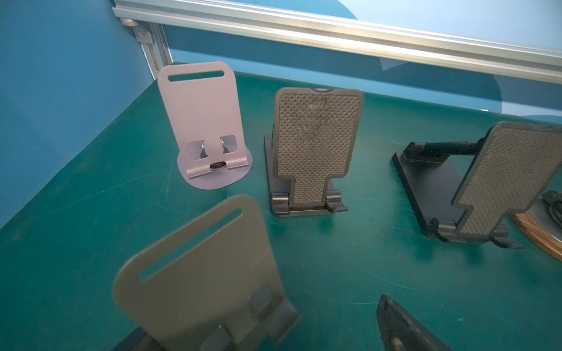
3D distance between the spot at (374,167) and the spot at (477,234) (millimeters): 112
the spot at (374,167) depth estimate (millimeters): 248
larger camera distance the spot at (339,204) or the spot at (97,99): spot at (97,99)
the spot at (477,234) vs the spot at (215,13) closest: spot at (477,234)
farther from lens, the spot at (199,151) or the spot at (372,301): spot at (199,151)
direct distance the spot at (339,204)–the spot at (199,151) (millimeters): 142
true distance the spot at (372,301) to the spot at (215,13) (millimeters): 374
